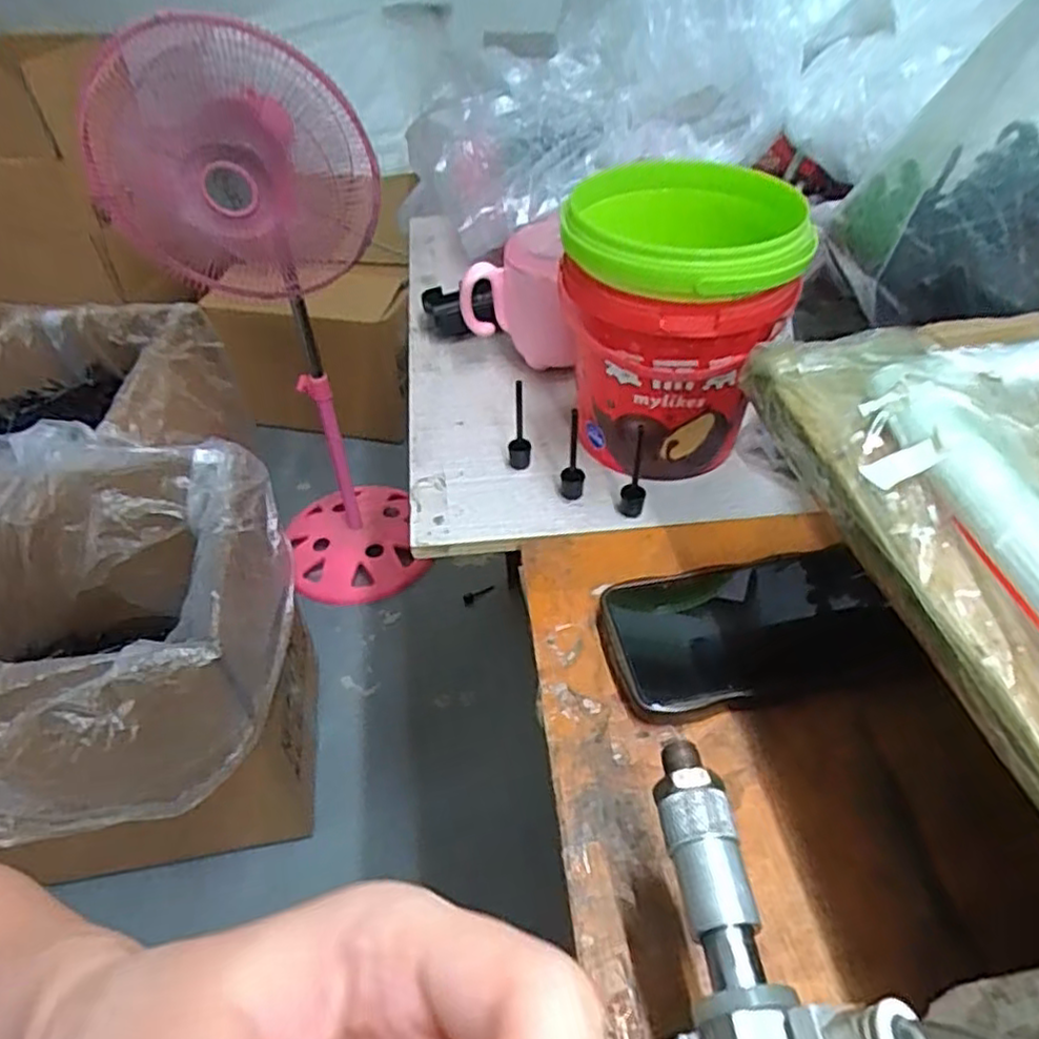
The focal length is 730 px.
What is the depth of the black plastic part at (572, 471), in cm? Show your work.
Edges: (577, 409), (564, 499)
Actual span ≈ 5.5 cm
Span in the image = sqrt((577 - 564)^2 + (499 - 409)^2) = 91 px
Depth = focal length * actual span / span in the image = 730 * 5.5 / 91 = 44.1 cm
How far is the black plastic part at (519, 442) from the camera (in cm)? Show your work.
Edges: (519, 380), (519, 471)
Actual span ≈ 5.7 cm
Span in the image = 471 - 380 = 91 px
Depth = focal length * actual span / span in the image = 730 * 5.7 / 91 = 45.7 cm
